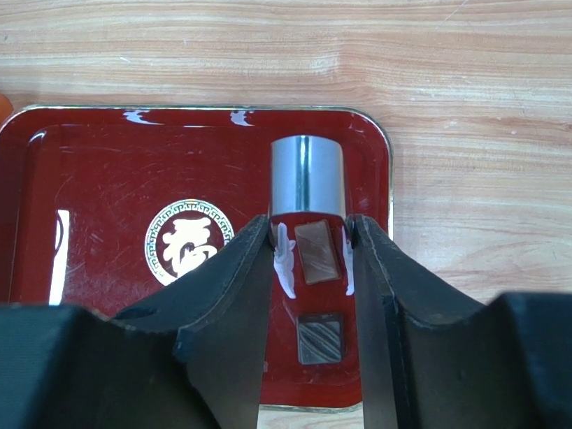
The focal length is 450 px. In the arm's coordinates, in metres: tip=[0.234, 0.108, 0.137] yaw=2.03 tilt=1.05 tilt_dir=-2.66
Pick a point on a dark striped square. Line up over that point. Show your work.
Dark striped square: pixel (319, 339)
Spot straight below the gripper: (309, 227)
Offset right in the picture ~ -0.002 m
Offset up in the picture ~ -0.056 m
Picture right, in the arm's axes = (cos(yaw), sin(yaw)) = (cos(2.03), sin(2.03)) = (-0.443, 0.896)
Picture up, in the arm's axes = (-sin(yaw), cos(yaw)) = (-0.896, -0.443)
Move = offset right * picture right + offset up * picture up = -0.002 * (-0.443, 0.896) + (-0.056) * (-0.896, -0.443) = (0.051, 0.023) m
New position = tip + move = (0.234, 0.108) + (0.051, 0.023) = (0.285, 0.131) m
Distance to move = sqrt(0.051**2 + 0.023**2) = 0.056 m
Already lined up (within 0.02 m)? 0.056 >= 0.02, so no
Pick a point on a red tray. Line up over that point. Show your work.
Red tray: pixel (80, 168)
Spot straight below the gripper: (309, 227)
Offset right in the picture ~ -0.152 m
Offset up in the picture ~ 0.045 m
Picture right, in the arm's axes = (cos(yaw), sin(yaw)) = (cos(2.03), sin(2.03)) = (-0.443, 0.896)
Picture up, in the arm's axes = (-sin(yaw), cos(yaw)) = (-0.896, -0.443)
Move = offset right * picture right + offset up * picture up = -0.152 * (-0.443, 0.896) + 0.045 * (-0.896, -0.443) = (0.027, -0.156) m
New position = tip + move = (0.234, 0.108) + (0.027, -0.156) = (0.261, -0.048) m
Distance to move = sqrt(0.027**2 + (-0.156)**2) = 0.158 m
Already lined up (within 0.02 m)? 0.158 >= 0.02, so no
